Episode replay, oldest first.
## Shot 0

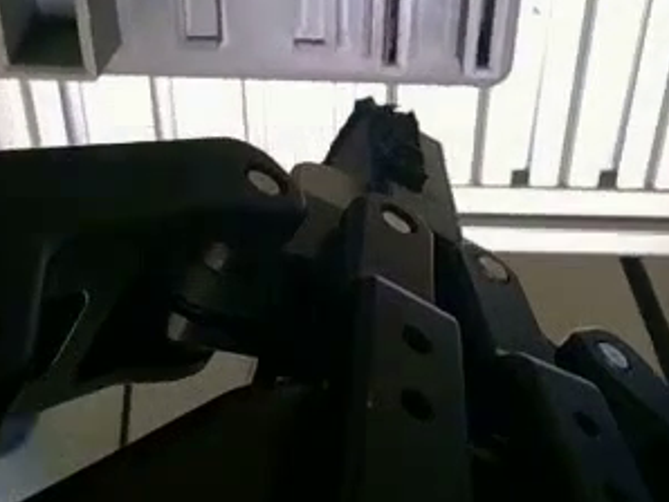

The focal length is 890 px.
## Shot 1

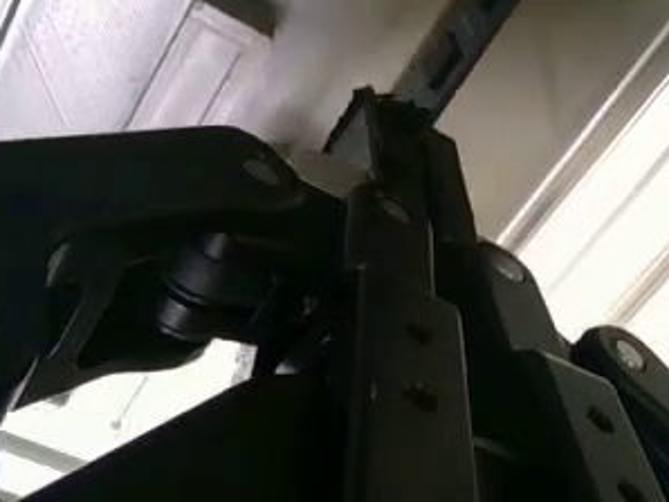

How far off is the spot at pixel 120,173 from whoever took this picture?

about 100mm

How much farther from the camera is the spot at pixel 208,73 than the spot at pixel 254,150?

about 63mm

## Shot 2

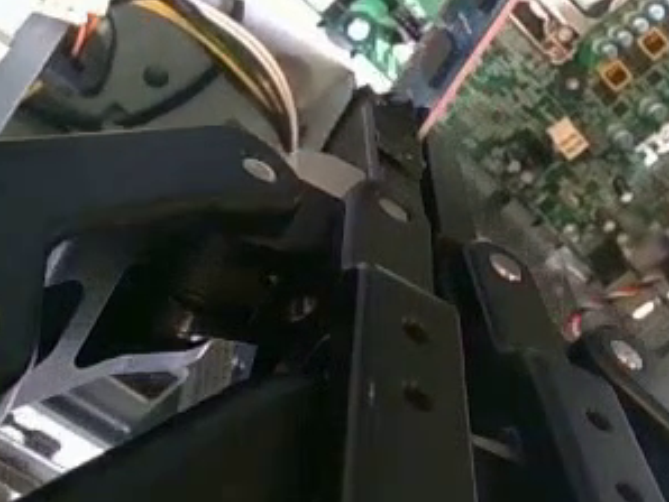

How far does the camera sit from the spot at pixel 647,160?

about 364mm

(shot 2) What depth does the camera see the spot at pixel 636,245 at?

about 362mm

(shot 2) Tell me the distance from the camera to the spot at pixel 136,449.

about 73mm

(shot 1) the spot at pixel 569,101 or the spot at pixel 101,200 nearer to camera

the spot at pixel 101,200

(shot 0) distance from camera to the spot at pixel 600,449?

about 88mm

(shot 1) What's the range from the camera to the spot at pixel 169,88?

about 182mm

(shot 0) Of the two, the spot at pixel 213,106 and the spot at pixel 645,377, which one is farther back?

the spot at pixel 213,106

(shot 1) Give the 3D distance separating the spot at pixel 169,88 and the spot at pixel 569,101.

about 87mm

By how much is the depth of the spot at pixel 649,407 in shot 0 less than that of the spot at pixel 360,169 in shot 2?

28mm

